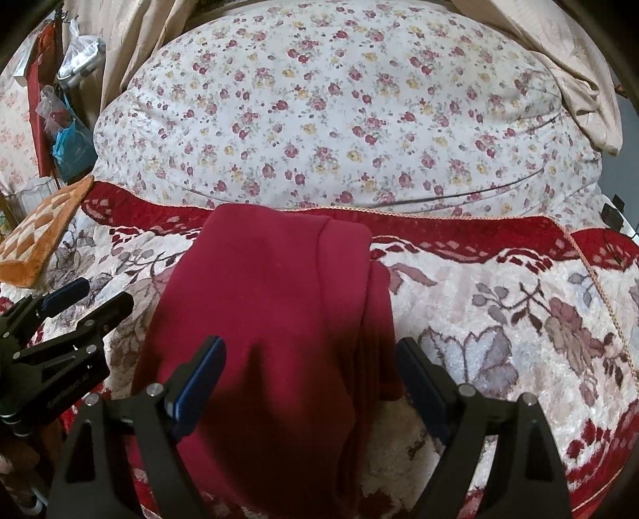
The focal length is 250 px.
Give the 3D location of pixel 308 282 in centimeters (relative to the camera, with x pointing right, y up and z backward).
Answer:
(0.0, -0.7, -17.5)

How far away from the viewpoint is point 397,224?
0.405 m

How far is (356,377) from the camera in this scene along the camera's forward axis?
0.450ft

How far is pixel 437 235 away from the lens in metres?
0.373

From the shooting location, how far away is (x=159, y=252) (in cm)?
34.8

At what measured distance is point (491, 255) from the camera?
314mm

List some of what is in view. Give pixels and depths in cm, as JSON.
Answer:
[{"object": "dark red garment", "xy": [276, 303], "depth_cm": 16.4}, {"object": "floral plush blanket", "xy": [499, 319], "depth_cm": 21.3}]

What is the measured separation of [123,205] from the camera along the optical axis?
473mm

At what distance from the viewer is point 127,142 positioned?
0.499 meters

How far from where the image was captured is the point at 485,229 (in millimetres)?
363

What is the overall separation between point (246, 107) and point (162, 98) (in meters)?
0.293

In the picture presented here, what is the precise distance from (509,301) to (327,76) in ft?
1.651

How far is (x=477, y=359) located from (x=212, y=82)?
2.290ft

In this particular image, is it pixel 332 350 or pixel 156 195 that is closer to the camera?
pixel 332 350

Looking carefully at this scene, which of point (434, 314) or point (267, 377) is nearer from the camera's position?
point (267, 377)

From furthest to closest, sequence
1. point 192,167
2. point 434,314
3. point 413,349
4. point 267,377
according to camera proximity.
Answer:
point 192,167, point 434,314, point 267,377, point 413,349

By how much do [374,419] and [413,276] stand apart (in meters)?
0.178

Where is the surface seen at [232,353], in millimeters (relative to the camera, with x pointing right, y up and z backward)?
(-47, -50, -140)
